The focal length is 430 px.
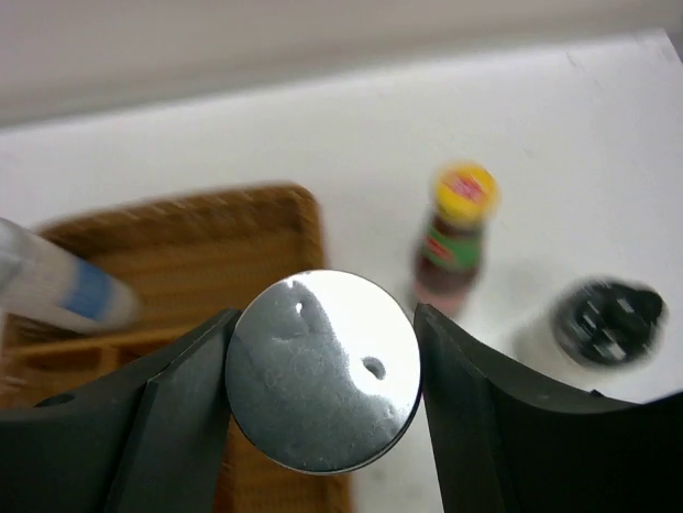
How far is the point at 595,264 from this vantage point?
393 millimetres

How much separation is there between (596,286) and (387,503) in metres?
0.226

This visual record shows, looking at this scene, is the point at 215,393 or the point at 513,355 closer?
the point at 215,393

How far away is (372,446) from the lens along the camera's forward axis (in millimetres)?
113

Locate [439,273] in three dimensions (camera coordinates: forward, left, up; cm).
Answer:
(28.3, -6.4, -1.1)

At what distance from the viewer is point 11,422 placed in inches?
1.87

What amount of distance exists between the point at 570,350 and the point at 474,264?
82 mm

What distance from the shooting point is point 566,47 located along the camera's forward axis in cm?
49.6

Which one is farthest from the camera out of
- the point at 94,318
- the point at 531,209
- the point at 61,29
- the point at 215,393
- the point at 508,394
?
the point at 61,29

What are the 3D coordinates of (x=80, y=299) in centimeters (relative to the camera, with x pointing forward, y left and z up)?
(34.6, 21.0, -3.5)

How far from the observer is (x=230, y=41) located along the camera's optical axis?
49.6 cm

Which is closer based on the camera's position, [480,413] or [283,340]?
[480,413]

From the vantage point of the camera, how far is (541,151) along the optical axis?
0.446 meters

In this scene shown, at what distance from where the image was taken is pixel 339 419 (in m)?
0.117

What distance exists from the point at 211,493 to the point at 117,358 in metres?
0.286

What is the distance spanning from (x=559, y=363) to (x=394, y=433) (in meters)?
0.236

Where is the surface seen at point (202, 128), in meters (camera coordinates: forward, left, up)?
(0.511, 0.164, 0.151)

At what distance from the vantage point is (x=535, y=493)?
0.201 ft

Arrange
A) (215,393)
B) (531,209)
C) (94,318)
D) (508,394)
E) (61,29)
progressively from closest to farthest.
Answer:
(508,394) < (215,393) < (94,318) < (531,209) < (61,29)

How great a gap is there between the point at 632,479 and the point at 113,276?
472 millimetres

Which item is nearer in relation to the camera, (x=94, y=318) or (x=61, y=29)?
(x=94, y=318)

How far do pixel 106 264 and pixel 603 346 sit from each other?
44.2 cm

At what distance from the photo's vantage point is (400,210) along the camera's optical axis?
0.437 m
